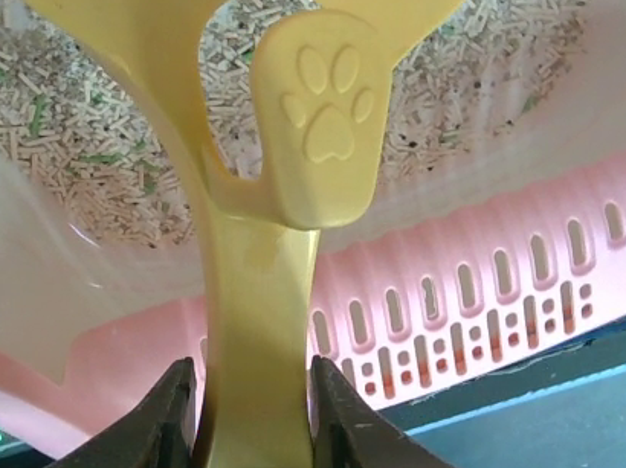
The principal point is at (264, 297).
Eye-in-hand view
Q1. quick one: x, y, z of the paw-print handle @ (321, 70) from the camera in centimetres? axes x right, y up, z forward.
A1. [0.8, 3.1, 8.2]

